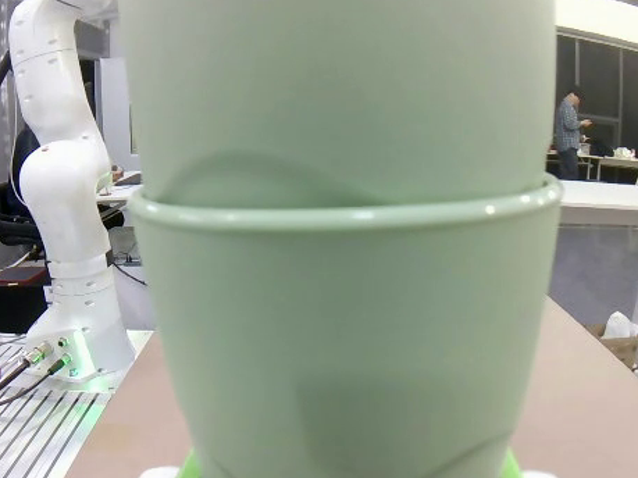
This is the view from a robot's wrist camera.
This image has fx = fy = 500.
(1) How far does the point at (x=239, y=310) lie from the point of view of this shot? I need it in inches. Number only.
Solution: 2.6
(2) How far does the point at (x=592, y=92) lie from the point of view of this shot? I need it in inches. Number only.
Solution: 234.5
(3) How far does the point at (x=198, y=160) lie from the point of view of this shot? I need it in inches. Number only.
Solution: 2.5
